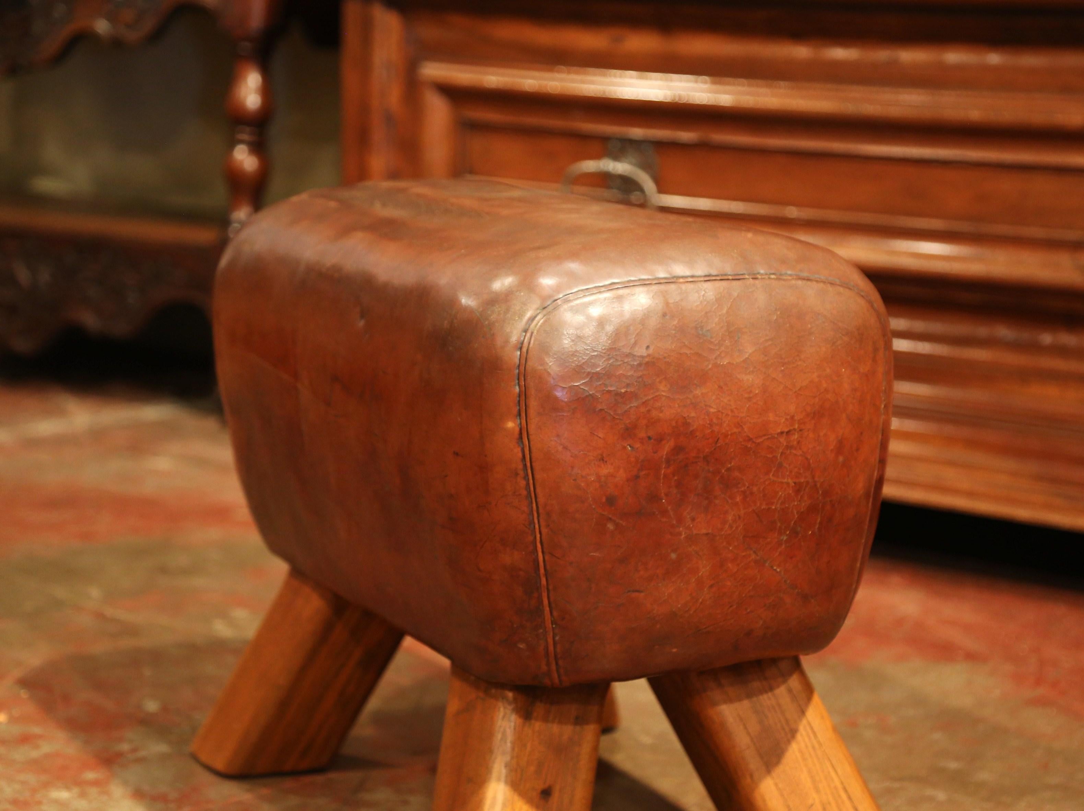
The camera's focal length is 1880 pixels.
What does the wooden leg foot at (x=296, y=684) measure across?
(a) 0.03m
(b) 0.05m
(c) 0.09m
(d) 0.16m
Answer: c
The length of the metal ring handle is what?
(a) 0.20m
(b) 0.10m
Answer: b
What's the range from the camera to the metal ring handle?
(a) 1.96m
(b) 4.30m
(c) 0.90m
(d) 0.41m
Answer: a
